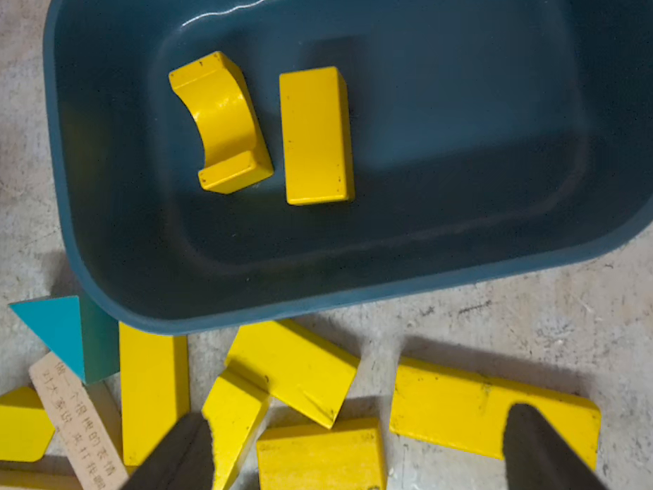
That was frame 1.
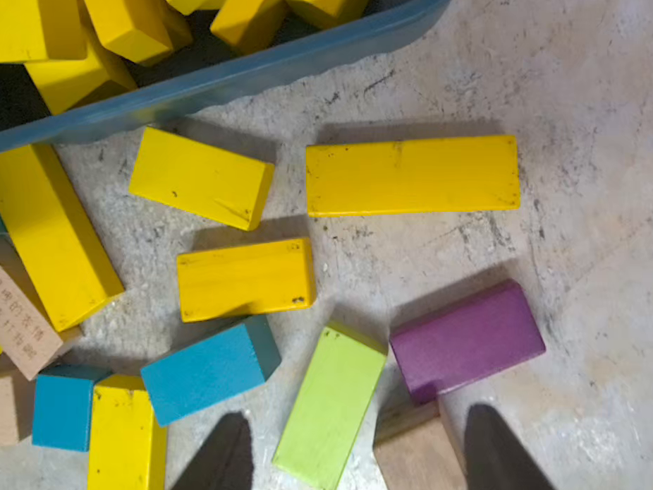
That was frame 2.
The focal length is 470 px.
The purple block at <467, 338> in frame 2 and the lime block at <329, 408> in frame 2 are 6.5 centimeters apart.
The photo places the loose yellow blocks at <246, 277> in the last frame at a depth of 20.9 centimeters.
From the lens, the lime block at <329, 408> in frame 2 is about 20.2 centimeters away.
